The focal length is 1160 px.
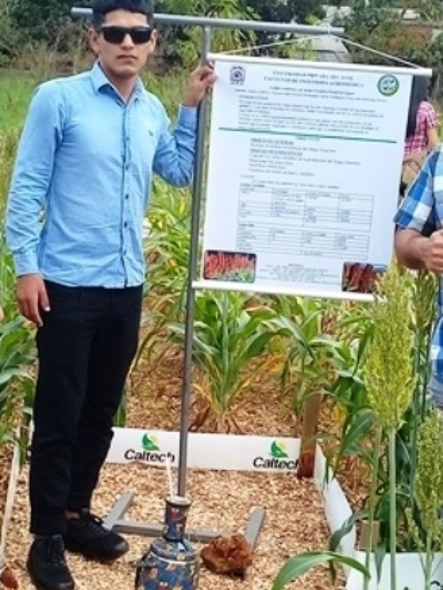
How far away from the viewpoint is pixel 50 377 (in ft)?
12.5

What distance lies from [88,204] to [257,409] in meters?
2.42

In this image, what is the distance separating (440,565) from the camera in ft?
12.5

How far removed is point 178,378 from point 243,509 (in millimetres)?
1334

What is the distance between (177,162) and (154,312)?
2.18 m

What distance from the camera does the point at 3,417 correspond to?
4615 millimetres

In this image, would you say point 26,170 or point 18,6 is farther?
point 18,6

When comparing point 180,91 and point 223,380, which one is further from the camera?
point 180,91

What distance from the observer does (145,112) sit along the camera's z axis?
3.93 m

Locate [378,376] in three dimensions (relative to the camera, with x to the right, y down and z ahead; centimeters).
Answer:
(25, 13, 187)

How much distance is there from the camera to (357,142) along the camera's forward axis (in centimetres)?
390

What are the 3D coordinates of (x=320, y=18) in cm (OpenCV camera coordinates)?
(182, -508, 2151)

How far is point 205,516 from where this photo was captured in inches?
189

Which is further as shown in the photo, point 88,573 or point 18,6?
point 18,6

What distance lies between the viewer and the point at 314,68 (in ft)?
12.8

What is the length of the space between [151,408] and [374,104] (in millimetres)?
2465

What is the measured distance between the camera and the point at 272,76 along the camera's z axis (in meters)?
3.91

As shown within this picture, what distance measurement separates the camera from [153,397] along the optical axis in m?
5.98

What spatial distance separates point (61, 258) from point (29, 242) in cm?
13

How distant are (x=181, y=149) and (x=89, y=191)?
480mm

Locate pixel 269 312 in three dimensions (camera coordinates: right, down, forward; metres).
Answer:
(0.23, 0.09, 5.66)

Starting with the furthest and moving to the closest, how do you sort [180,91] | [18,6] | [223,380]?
[18,6]
[180,91]
[223,380]

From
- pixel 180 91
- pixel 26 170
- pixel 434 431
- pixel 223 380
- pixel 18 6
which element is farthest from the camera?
pixel 18 6
